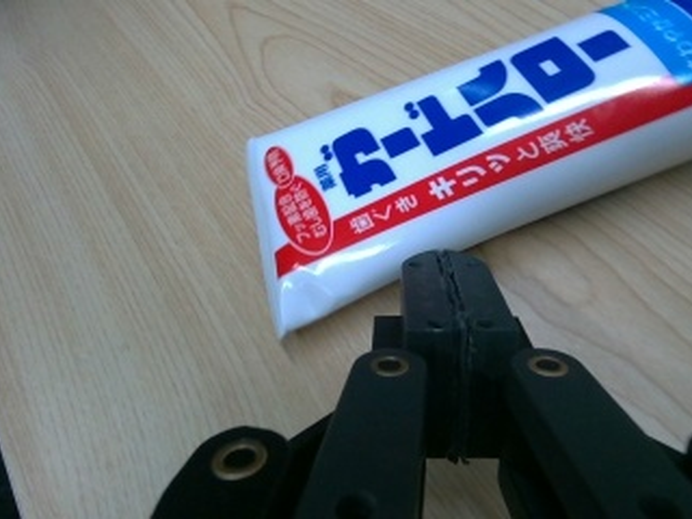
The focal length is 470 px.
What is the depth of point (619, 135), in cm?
10.7
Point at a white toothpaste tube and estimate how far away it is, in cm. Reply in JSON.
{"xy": [457, 156], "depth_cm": 11.0}
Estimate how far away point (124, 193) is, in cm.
14.7
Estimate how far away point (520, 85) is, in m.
0.111
